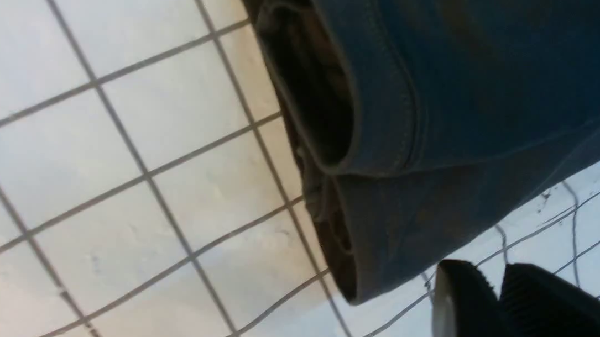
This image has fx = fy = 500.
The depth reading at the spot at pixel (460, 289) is 0.10 m.
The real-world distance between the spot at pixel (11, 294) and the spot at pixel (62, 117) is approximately 0.07 m.
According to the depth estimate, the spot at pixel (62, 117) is 0.18 m from the camera.
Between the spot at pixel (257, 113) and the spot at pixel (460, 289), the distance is 0.13 m.
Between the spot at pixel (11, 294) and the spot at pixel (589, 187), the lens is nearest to the spot at pixel (11, 294).
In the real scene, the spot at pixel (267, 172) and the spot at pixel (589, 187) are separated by 0.20 m, point to point.
